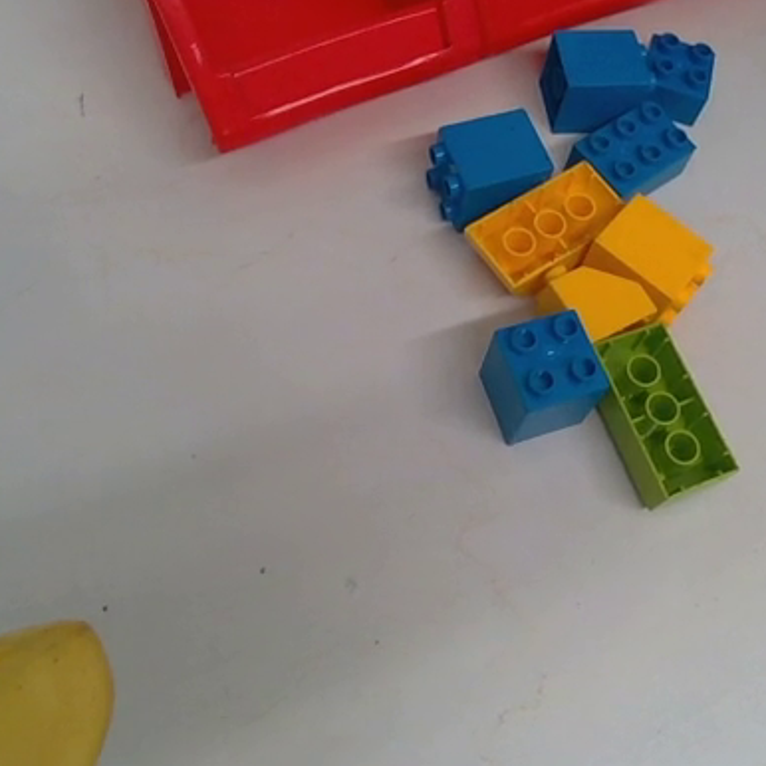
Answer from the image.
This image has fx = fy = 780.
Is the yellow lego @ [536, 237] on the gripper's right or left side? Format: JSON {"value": "right"}
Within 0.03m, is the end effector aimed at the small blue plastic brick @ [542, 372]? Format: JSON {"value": false}
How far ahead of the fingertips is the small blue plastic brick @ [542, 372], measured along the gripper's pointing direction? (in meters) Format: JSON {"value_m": 0.167}
